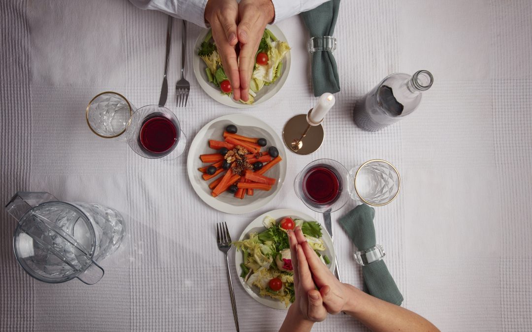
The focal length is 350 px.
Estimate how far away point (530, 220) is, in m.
0.716
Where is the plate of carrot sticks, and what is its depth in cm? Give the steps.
Location: (237, 164)
Opposite edges: (200, 129), (273, 198)
Size in the image = √((273 - 200)² + (198 - 129)²) = 100 px
Physical size ≈ 19.3 cm
Distance from the camera = focal length × physical size / size in the image = 350 × 19.3 / 100 = 67.5 cm
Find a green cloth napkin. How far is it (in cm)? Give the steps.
Location: (367, 241)
Opposite edges: (353, 209), (390, 303)
Size in the image = √((390 - 353)² + (303 - 209)²) = 101 px
Physical size ≈ 19.4 cm
Distance from the camera = focal length × physical size / size in the image = 350 × 19.4 / 101 = 67.2 cm
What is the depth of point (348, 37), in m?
0.713
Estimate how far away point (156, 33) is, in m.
0.708
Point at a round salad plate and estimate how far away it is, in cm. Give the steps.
Location: (261, 227)
Opposite edges: (244, 288), (310, 216)
Size in the image = √((310 - 244)² + (288 - 216)²) = 98 px
Physical size ≈ 18.6 cm
Distance from the camera = focal length × physical size / size in the image = 350 × 18.6 / 98 = 66.4 cm
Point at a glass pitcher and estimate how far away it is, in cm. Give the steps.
Location: (62, 237)
Opposite edges: (17, 227), (117, 248)
Size in the image = √((117 - 17)² + (248 - 227)²) = 102 px
Physical size ≈ 17.7 cm
Distance from the camera = focal length × physical size / size in the image = 350 × 17.7 / 102 = 60.7 cm
